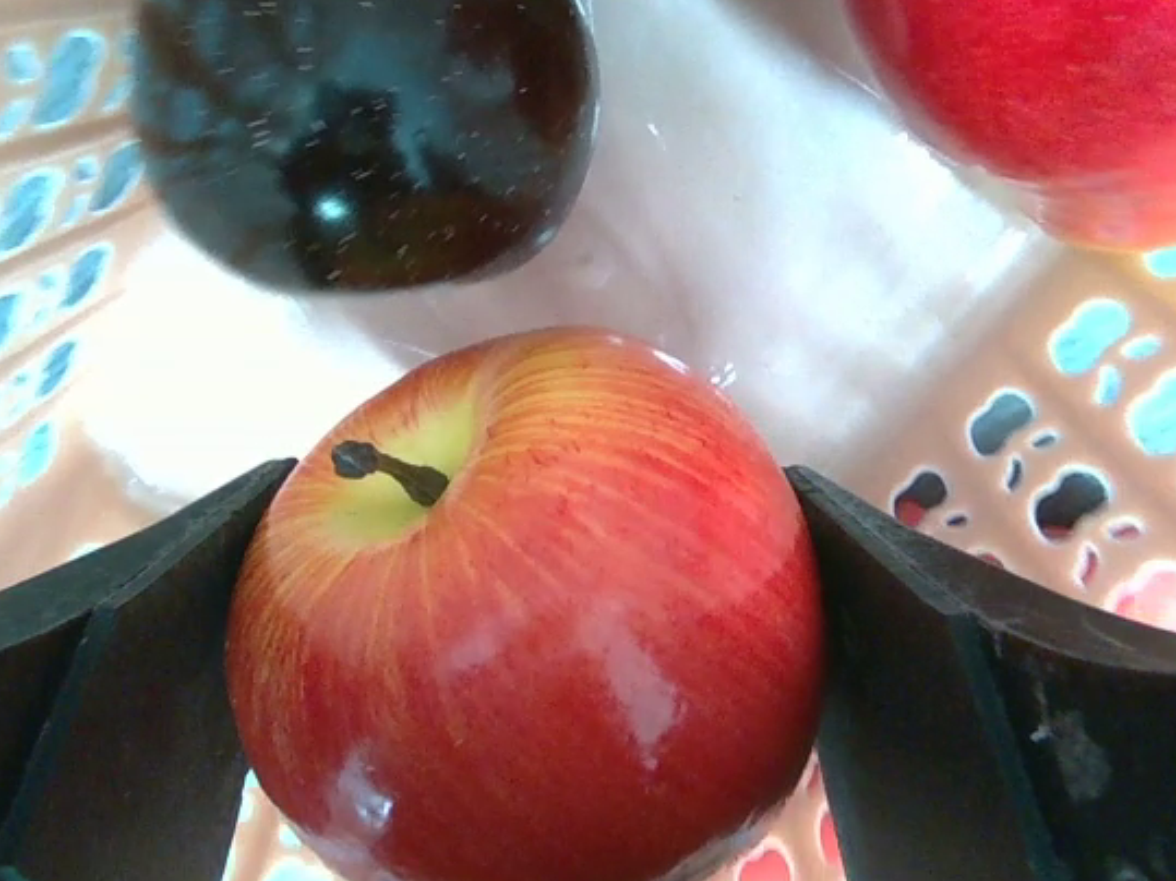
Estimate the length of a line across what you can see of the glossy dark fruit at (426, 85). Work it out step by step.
Actual size ≈ 6.0 cm
Edge pixels: (136, 85), (596, 85)
Apparent size = 596 − 136 = 460 px
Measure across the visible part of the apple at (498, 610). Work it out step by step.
Actual size ≈ 7.3 cm
Edge pixels: (232, 610), (819, 610)
Apparent size = 819 − 232 = 587 px
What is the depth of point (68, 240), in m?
0.139
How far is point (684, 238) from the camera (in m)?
0.170
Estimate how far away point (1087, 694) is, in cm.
6.3
